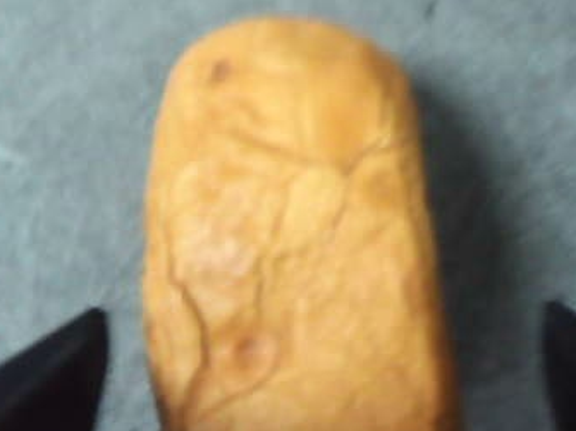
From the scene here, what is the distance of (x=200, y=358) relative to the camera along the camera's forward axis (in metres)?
0.11

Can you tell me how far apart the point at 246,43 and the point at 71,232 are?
0.07 meters

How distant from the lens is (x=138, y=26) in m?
0.18

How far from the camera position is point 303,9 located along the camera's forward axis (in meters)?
0.17

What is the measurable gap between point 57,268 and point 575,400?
0.11 meters

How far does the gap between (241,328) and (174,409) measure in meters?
0.01

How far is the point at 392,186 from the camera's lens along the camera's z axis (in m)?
0.11

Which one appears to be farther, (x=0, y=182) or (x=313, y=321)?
(x=0, y=182)

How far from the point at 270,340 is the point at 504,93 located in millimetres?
78

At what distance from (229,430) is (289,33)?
0.206ft

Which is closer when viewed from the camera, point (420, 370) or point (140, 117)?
point (420, 370)

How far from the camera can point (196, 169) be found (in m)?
0.12

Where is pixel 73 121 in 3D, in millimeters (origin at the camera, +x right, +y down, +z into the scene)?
(-48, -21, 175)

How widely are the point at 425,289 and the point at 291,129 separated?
0.099ft

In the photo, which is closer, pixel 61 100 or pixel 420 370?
pixel 420 370

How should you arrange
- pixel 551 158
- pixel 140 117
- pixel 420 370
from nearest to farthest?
pixel 420 370 → pixel 551 158 → pixel 140 117

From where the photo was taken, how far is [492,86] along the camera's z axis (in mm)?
157

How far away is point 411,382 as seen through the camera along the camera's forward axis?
10.5 cm

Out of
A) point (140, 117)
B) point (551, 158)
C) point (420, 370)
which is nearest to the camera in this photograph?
point (420, 370)

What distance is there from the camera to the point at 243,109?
0.12 m

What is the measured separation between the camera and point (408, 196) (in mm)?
110

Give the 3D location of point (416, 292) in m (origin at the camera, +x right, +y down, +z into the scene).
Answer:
(0.018, 0.011, 0.108)

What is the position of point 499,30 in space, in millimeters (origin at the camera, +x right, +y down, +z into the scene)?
(44, -39, 159)
